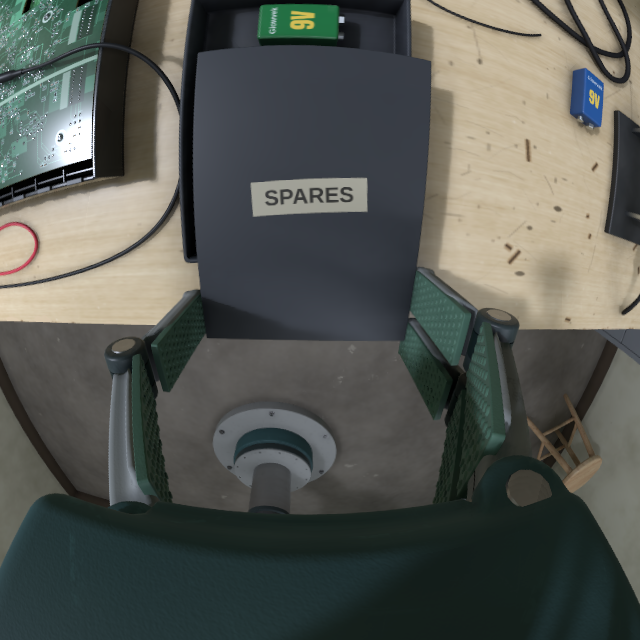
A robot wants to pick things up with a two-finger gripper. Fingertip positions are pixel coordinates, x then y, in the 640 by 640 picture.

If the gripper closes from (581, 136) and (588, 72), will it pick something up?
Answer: Yes

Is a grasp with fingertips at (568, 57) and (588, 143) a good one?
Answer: Yes

